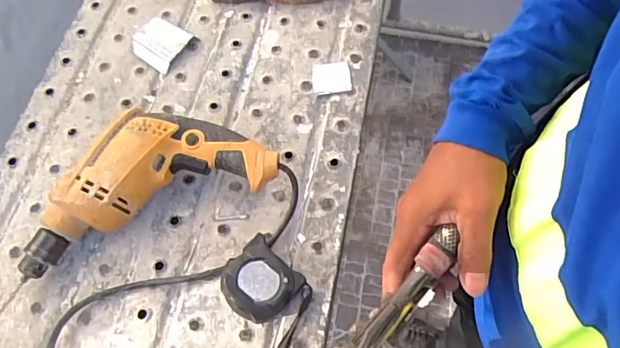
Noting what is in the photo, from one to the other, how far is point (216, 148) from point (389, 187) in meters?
1.073

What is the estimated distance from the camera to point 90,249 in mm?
496

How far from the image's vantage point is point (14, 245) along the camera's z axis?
49.9cm

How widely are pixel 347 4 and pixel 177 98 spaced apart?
0.262m

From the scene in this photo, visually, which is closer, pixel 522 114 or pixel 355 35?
pixel 522 114

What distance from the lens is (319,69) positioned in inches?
22.97

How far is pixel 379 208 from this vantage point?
4.797ft

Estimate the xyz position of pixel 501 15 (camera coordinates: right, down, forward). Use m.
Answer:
(0.623, -0.518, 1.521)

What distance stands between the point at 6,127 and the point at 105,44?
377 millimetres

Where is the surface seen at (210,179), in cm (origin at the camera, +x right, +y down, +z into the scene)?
(-11.1, 0.6, 52.2)

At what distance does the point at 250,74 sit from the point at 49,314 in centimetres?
34.8

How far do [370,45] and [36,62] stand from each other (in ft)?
2.362

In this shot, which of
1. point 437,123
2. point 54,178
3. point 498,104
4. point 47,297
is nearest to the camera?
point 498,104

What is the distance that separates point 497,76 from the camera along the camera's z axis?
13.08 inches

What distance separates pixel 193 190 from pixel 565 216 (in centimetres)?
37.2

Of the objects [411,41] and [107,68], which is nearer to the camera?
[107,68]

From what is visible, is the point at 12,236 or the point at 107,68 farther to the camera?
the point at 107,68

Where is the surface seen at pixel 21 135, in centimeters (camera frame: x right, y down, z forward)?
(-34.6, -4.6, 55.9)

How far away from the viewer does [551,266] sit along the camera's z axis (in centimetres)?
28.2

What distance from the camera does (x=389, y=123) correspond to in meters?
1.615

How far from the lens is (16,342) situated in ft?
1.488

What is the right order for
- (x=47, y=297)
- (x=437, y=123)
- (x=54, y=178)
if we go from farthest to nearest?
(x=437, y=123) → (x=54, y=178) → (x=47, y=297)

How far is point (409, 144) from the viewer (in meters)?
1.565
